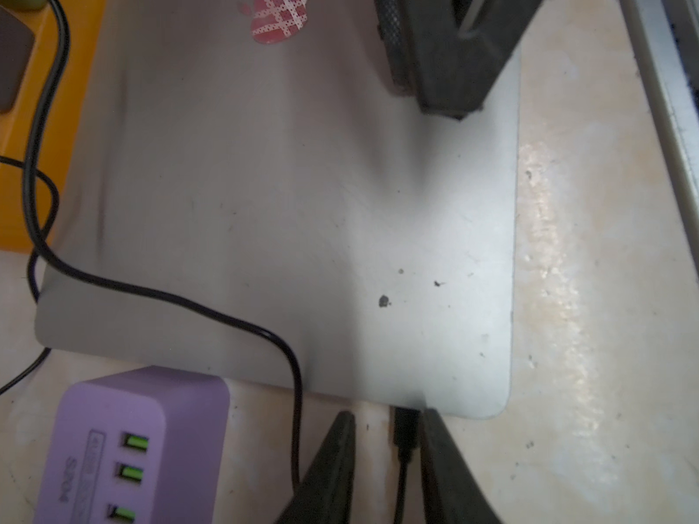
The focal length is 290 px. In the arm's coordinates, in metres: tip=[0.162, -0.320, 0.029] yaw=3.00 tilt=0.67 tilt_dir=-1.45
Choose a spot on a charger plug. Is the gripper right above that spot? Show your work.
Charger plug: at (407, 429)
Where the gripper would land: (390, 412)
Offset right in the picture ≈ 0.006 m
Offset up in the picture ≈ -0.005 m
Picture right, in the arm's axes = (cos(yaw), sin(yaw)) = (cos(3.00), sin(3.00)) = (-0.990, 0.141)
Picture up, in the arm's axes = (-sin(yaw), cos(yaw)) = (-0.141, -0.990)
Move = offset right × picture right + offset up × picture up = 0.006 × (-0.990, 0.141) + (-0.005) × (-0.141, -0.990) = (-0.005, 0.006) m
Goal = tip + move = (0.162, -0.320) + (-0.005, 0.006) = (0.157, -0.314) m
Length of the move = √((-0.005)² + 0.006²) = 0.008 m
Lined up (within 0.02 m)? 0.008 < 0.02, so yes
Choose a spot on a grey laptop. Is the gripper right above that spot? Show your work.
Grey laptop: at (278, 204)
Where the gripper would land: (390, 412)
Offset right in the picture ≈ -0.045 m
Offset up in the picture ≈ 0.074 m
Picture right, in the arm's axes = (cos(yaw), sin(yaw)) = (cos(3.00), sin(3.00)) = (-0.990, 0.141)
Picture up, in the arm's axes = (-sin(yaw), cos(yaw)) = (-0.141, -0.990)
Move = offset right × picture right + offset up × picture up = -0.045 × (-0.990, 0.141) + 0.074 × (-0.141, -0.990) = (0.034, -0.080) m
Goal = tip + move = (0.162, -0.320) + (0.034, -0.080) = (0.196, -0.400) m
Length of the move = √(0.034² + (-0.080)²) = 0.087 m
Lined up (within 0.02 m)? 0.087 ≥ 0.02, so no
